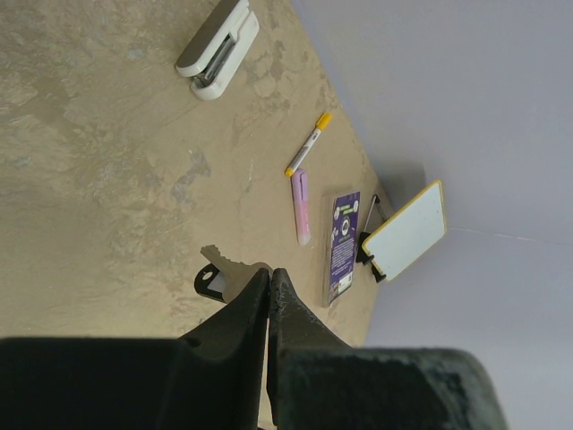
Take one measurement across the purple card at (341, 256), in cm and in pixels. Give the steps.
Physical span ≈ 19.2 cm
Edge pixels: (338, 295), (347, 195)
Apparent span = √((347 - 338)² + (295 - 195)²) = 100 px
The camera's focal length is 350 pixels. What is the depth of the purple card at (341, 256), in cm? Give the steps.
Depth = focal length × physical span / apparent span = 350 × 19.2 / 100 = 67.2 cm
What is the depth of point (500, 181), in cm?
69.2
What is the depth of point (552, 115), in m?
0.487
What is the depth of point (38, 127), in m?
0.224
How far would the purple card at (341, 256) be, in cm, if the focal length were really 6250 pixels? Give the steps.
Depth = focal length × physical span / apparent span = 6250 × 19.2 / 100 = 1200.0 cm
